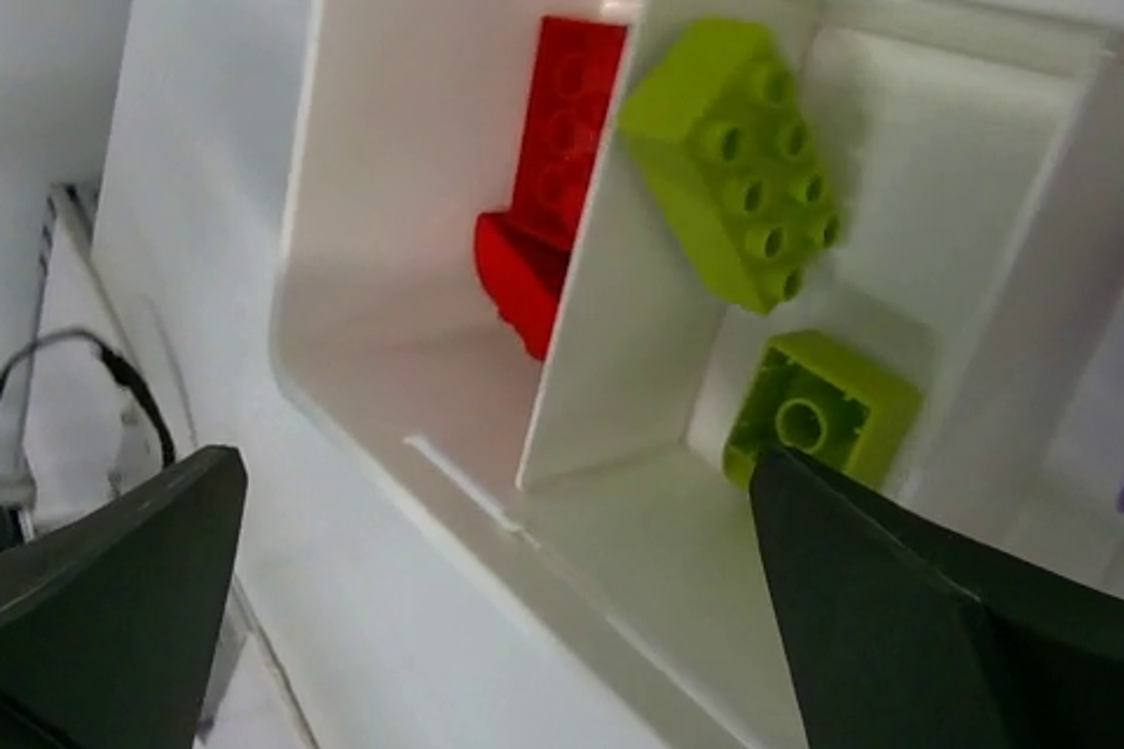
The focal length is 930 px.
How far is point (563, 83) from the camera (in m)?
0.263
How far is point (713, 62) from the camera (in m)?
0.188
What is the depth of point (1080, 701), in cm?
6.6
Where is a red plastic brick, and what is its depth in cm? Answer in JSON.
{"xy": [577, 59], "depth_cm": 25.6}
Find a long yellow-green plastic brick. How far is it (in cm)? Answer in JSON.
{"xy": [713, 129], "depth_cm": 18.5}
